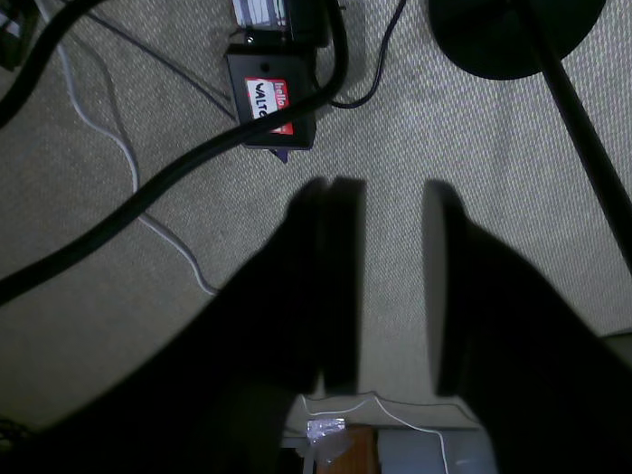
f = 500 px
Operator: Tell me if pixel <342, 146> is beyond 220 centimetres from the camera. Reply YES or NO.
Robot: NO
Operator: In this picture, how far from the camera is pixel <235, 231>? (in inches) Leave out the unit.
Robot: 42.7
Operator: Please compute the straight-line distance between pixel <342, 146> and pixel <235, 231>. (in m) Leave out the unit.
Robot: 0.310
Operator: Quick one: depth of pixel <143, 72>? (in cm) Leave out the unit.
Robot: 86.1
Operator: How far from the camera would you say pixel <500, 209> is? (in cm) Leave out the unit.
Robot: 97.2
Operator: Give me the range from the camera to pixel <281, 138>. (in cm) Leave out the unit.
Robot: 79.8
